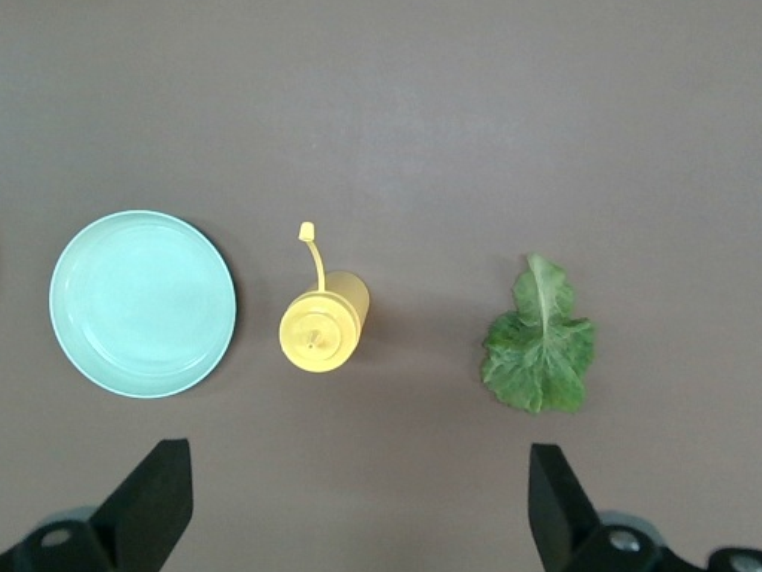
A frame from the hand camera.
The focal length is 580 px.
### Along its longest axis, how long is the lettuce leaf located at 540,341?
~157 millimeters

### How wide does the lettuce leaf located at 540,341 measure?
~109 millimeters

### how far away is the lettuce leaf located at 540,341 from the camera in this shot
~593 millimeters

